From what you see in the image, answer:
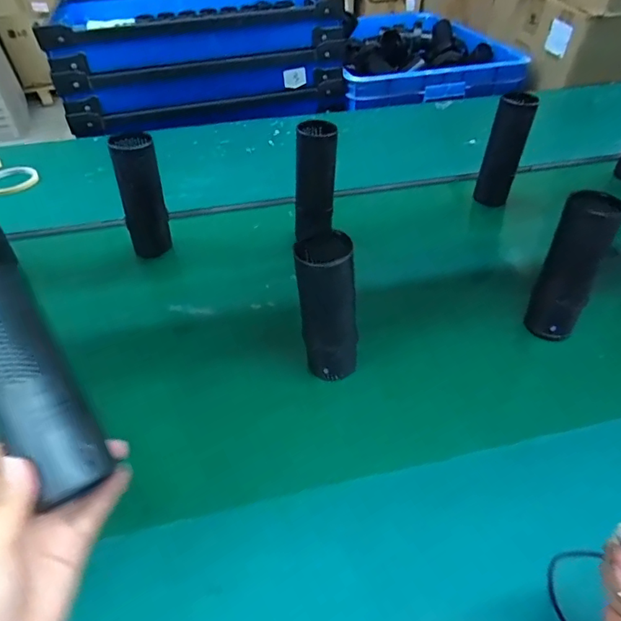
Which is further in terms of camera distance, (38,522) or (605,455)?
(605,455)

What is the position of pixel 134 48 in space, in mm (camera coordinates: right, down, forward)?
(-354, -528, 990)

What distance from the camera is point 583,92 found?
40.36 inches

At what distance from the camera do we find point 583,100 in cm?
102.6

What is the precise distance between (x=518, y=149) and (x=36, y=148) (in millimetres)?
821

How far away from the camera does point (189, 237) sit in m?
0.750

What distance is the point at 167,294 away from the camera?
73.6 centimetres

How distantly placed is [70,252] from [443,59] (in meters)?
1.076

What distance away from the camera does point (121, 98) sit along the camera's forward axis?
3.394ft

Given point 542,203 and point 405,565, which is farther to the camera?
point 542,203

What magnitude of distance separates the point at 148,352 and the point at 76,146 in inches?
19.09

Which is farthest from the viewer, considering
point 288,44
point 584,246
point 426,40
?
point 426,40

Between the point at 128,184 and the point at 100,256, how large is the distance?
0.437 ft

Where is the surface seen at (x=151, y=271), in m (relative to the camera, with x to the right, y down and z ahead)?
(-0.234, -0.058, 0.731)

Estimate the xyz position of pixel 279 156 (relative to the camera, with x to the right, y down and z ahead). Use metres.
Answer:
(-0.057, -0.288, 0.913)

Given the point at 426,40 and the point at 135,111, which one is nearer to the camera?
the point at 135,111

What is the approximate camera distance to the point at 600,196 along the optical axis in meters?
0.478

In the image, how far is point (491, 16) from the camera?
131.4 centimetres

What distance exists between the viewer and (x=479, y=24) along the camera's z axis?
1.377m

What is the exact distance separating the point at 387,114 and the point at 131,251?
62.4 centimetres

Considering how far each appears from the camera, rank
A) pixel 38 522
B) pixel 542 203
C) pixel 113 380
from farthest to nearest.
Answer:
pixel 542 203 > pixel 113 380 > pixel 38 522

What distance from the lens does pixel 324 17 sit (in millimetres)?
1005

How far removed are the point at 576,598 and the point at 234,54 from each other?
1089 mm
